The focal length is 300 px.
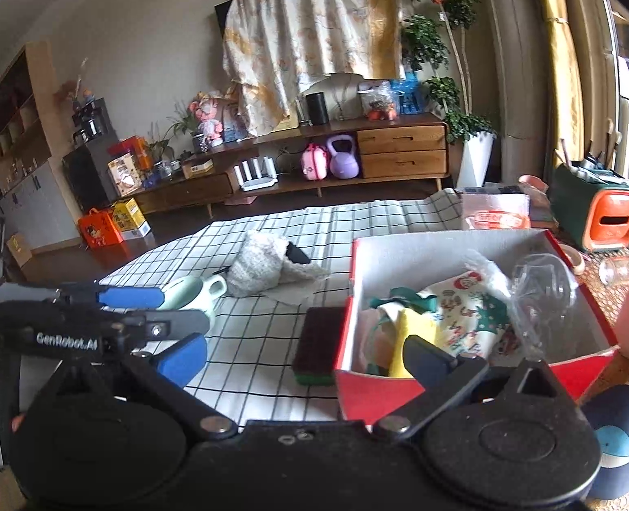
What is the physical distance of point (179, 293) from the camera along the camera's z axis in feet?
1.51

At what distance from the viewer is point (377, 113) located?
1628mm

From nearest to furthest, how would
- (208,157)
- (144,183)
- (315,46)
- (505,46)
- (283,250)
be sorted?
(283,250) → (505,46) → (315,46) → (208,157) → (144,183)

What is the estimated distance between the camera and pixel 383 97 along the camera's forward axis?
151.0 centimetres

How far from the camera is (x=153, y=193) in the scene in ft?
6.57

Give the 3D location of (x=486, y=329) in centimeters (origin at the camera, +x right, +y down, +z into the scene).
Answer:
(18.2, 7.7, 27.6)

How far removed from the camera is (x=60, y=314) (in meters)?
0.11

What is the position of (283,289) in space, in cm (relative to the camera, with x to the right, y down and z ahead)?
(-5.1, 5.5, 49.7)

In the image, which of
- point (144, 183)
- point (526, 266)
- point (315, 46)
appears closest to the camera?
point (526, 266)

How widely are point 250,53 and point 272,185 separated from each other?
901 mm

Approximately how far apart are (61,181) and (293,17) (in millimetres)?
2523

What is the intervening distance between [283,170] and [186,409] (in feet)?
6.96

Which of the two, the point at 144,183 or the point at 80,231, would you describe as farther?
the point at 80,231

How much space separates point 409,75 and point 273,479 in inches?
78.37

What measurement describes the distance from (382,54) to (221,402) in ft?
6.13

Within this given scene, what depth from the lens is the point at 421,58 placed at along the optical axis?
1369 millimetres

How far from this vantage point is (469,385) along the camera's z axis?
6.9cm

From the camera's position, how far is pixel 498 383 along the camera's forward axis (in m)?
0.07

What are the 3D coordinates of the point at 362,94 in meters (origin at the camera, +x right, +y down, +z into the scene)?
(0.287, -0.962, 1.615)

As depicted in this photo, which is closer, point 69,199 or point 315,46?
point 315,46

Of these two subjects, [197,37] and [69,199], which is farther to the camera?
[69,199]

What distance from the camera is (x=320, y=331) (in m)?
0.37

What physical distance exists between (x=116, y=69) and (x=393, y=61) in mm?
2151
